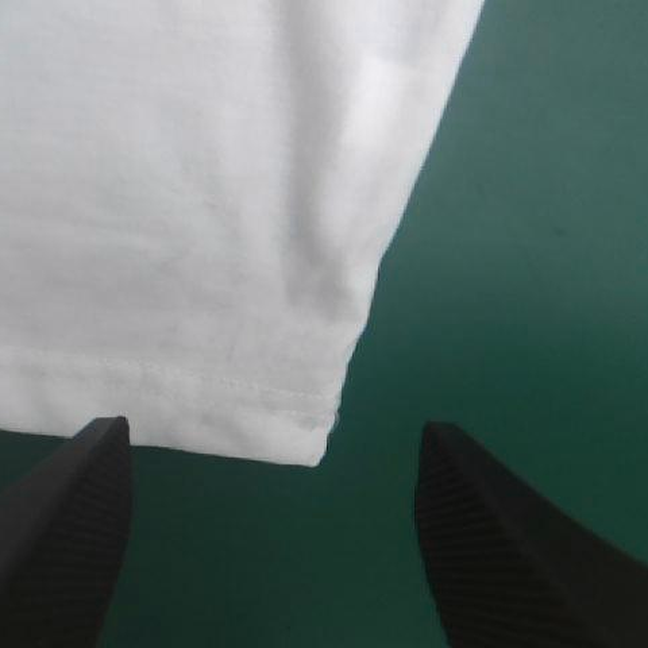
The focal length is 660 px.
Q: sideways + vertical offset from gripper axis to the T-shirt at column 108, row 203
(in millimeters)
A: left by 38 and up by 39
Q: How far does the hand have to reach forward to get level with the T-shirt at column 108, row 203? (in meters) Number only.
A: 0.05
